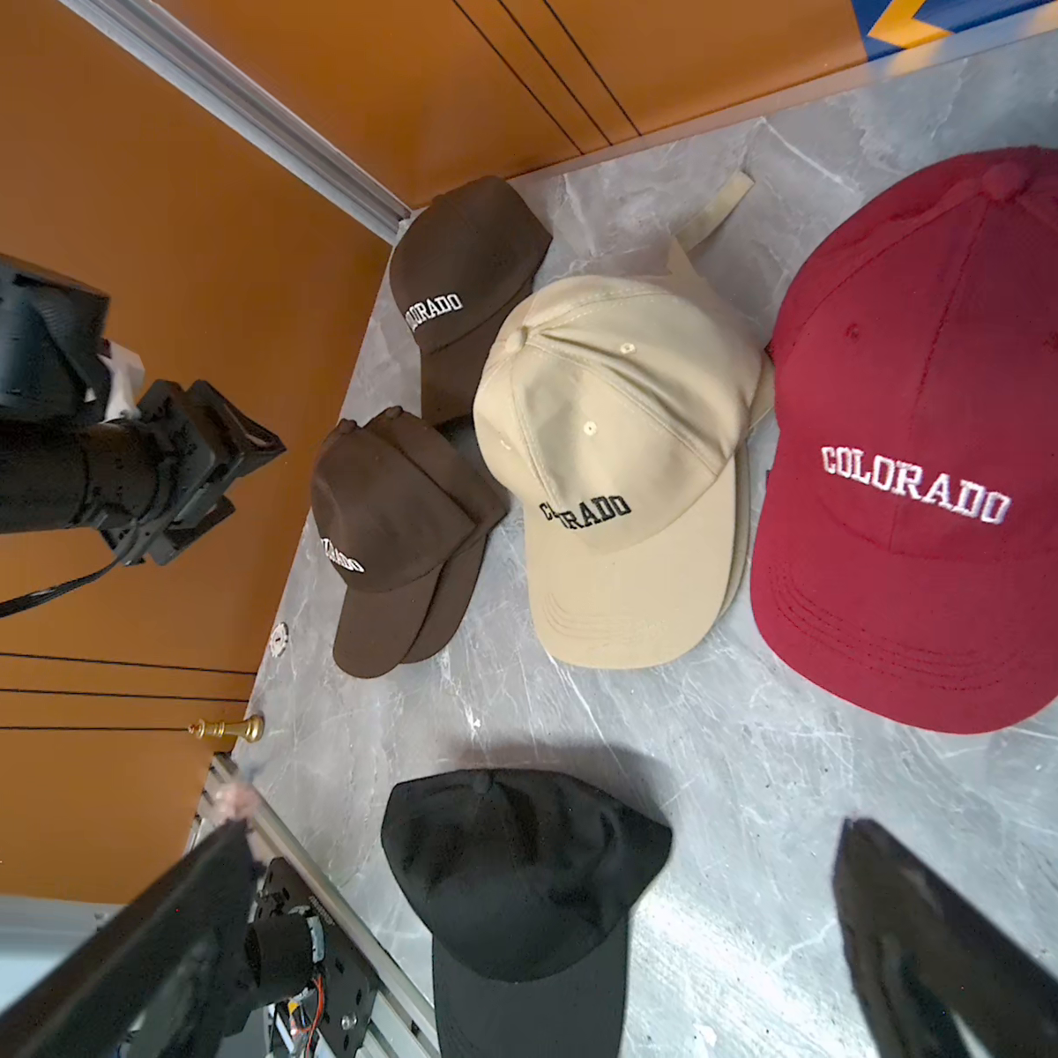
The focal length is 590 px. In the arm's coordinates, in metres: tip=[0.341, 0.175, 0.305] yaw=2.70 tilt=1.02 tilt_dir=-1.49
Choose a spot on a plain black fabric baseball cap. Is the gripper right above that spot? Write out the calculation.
Plain black fabric baseball cap: at (524, 861)
Spot straight below the gripper: (900, 795)
Error right in the picture ~ -0.196 m
Error up in the picture ~ -0.040 m
Picture right, in the arm's axes = (cos(yaw), sin(yaw)) = (cos(2.70), sin(2.70)) = (-0.904, 0.427)
Picture up, in the arm's axes = (-sin(yaw), cos(yaw)) = (-0.427, -0.904)
Move = error right * picture right + error up * picture up = -0.196 * (-0.904, 0.427) + (-0.040) * (-0.427, -0.904) = (0.194, -0.048) m
Target = tip + move = (0.341, 0.175) + (0.194, -0.048) = (0.535, 0.127) m
Length of the move = sqrt(0.194**2 + (-0.048)**2) = 0.200 m
Lined up (within 0.02 m)? 0.200 >= 0.02, so no
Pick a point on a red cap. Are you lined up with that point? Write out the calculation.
Red cap: at (1024, 350)
Spot straight below the gripper: (900, 795)
Error right in the picture ~ 0.089 m
Error up in the picture ~ 0.151 m
Picture right, in the arm's axes = (cos(yaw), sin(yaw)) = (cos(2.70), sin(2.70)) = (-0.904, 0.427)
Picture up, in the arm's axes = (-sin(yaw), cos(yaw)) = (-0.427, -0.904)
Move = error right * picture right + error up * picture up = 0.089 * (-0.904, 0.427) + 0.151 * (-0.427, -0.904) = (-0.145, -0.099) m
Target = tip + move = (0.341, 0.175) + (-0.145, -0.099) = (0.196, 0.076) m
Length of the move = sqrt((-0.145)**2 + (-0.099)**2) = 0.176 m
Lined up (within 0.02 m)? 0.176 >= 0.02, so no
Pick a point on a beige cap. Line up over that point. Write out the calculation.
Beige cap: at (624, 394)
Spot straight below the gripper: (900, 795)
Error right in the picture ~ -0.092 m
Error up in the picture ~ 0.207 m
Picture right, in the arm's axes = (cos(yaw), sin(yaw)) = (cos(2.70), sin(2.70)) = (-0.904, 0.427)
Picture up, in the arm's axes = (-sin(yaw), cos(yaw)) = (-0.427, -0.904)
Move = error right * picture right + error up * picture up = -0.092 * (-0.904, 0.427) + 0.207 * (-0.427, -0.904) = (-0.005, -0.226) m
Target = tip + move = (0.341, 0.175) + (-0.005, -0.226) = (0.336, -0.051) m
Length of the move = sqrt((-0.005)**2 + (-0.226)**2) = 0.226 m
Already lined up (within 0.02 m)? 0.226 >= 0.02, so no
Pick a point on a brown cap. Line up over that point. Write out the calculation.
Brown cap: at (406, 509)
Spot straight below the gripper: (900, 795)
Error right in the picture ~ -0.308 m
Error up in the picture ~ 0.193 m
Picture right, in the arm's axes = (cos(yaw), sin(yaw)) = (cos(2.70), sin(2.70)) = (-0.904, 0.427)
Picture up, in the arm's axes = (-sin(yaw), cos(yaw)) = (-0.427, -0.904)
Move = error right * picture right + error up * picture up = -0.308 * (-0.904, 0.427) + 0.193 * (-0.427, -0.904) = (0.196, -0.306) m
Target = tip + move = (0.341, 0.175) + (0.196, -0.306) = (0.537, -0.131) m
Length of the move = sqrt(0.196**2 + (-0.306)**2) = 0.363 m
Already lined up (within 0.02 m)? 0.363 >= 0.02, so no
